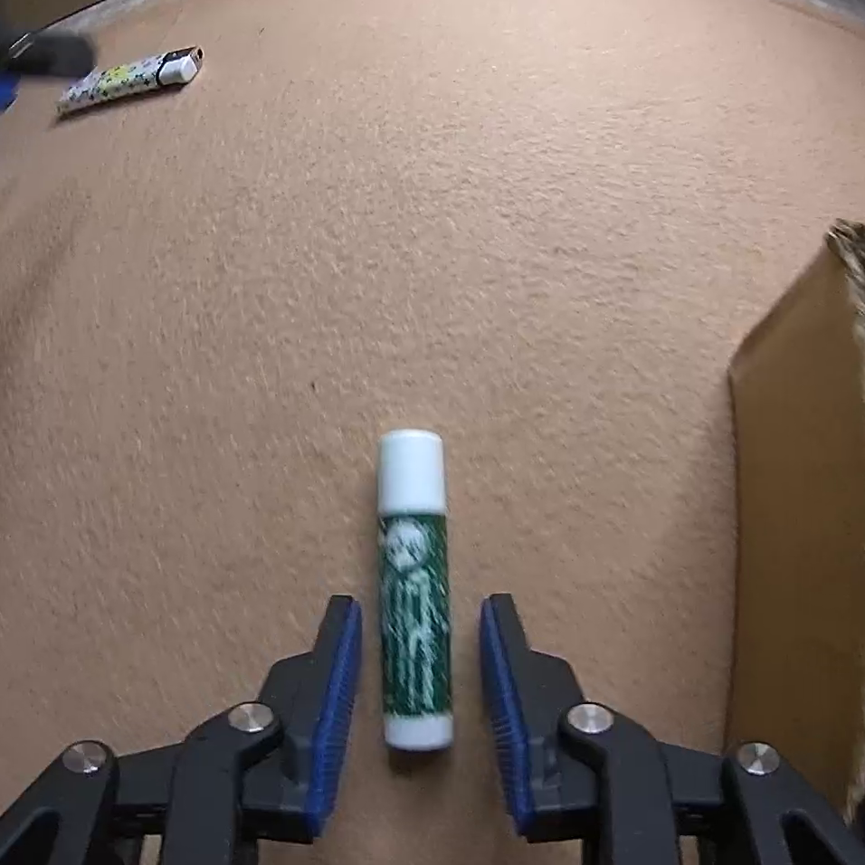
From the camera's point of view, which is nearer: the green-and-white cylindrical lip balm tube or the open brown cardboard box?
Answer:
The open brown cardboard box
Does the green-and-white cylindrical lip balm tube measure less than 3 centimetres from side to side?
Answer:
Yes
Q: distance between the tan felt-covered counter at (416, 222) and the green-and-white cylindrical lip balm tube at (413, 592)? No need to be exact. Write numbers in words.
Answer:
Eleven centimetres
